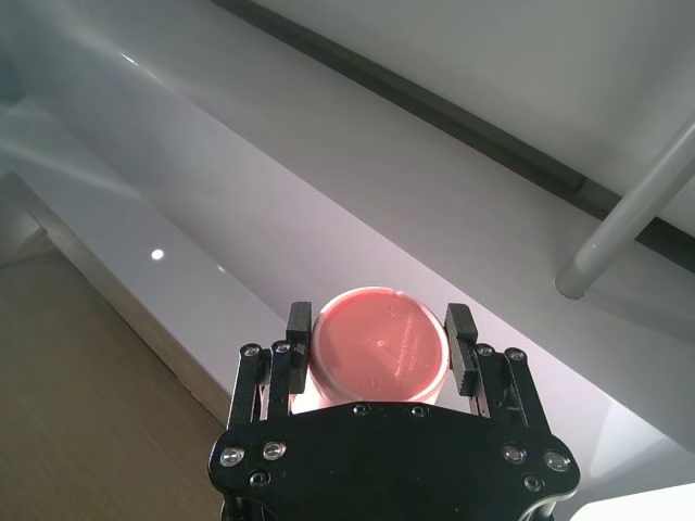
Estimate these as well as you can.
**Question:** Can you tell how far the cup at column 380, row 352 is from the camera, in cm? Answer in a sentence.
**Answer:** Along the camera's viewing axis, the cup at column 380, row 352 is 15.7 cm out.

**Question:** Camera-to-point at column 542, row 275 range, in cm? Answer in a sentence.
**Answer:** The camera sees the point at column 542, row 275 at a depth of 71.0 cm.

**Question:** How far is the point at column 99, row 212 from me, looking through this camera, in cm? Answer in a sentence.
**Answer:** The camera is separated from the point at column 99, row 212 by 130.3 cm.

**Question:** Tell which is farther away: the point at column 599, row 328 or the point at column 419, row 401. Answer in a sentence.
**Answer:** From the camera's viewpoint, the farther of the point at column 599, row 328 and the point at column 419, row 401 is the point at column 599, row 328.

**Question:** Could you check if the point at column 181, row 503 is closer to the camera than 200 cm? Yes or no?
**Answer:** Yes

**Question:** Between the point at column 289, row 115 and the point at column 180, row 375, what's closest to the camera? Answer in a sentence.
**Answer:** Between the point at column 289, row 115 and the point at column 180, row 375, the lens is nearest to the point at column 289, row 115.

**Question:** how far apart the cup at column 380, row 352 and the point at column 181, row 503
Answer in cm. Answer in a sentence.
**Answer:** The straight-line distance between the cup at column 380, row 352 and the point at column 181, row 503 is 97.6 cm.

